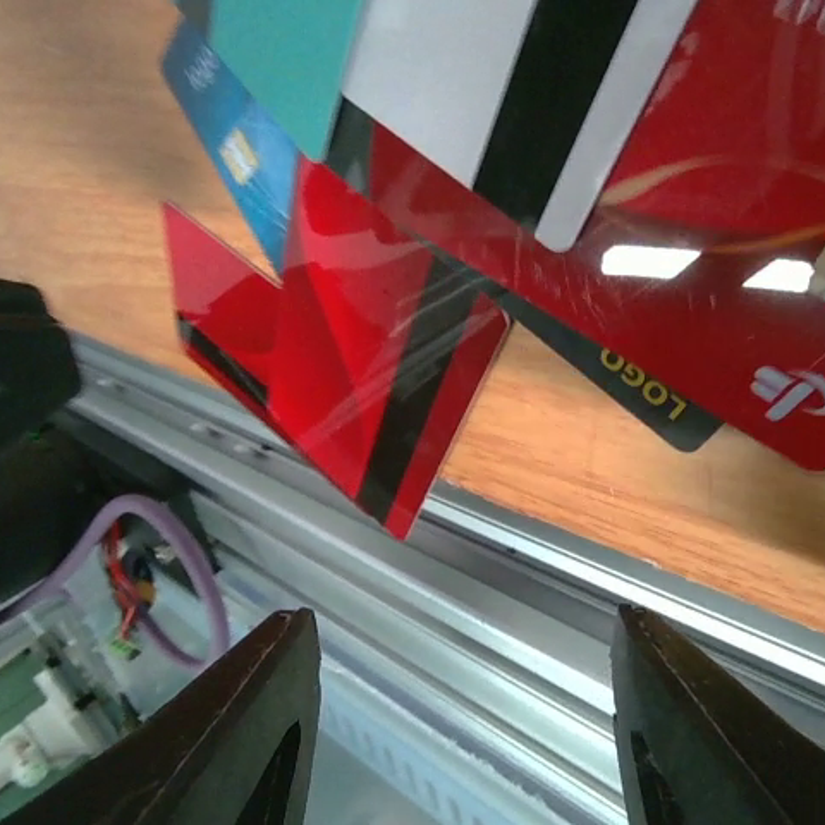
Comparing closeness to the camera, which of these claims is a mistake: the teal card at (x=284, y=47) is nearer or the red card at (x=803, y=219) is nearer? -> The teal card is nearer
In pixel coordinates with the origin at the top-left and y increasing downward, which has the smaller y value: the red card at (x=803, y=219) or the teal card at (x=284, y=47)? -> The teal card
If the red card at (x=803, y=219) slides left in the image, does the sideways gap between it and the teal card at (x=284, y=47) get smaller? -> Yes
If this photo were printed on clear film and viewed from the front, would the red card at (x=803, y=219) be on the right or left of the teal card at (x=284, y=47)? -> Right
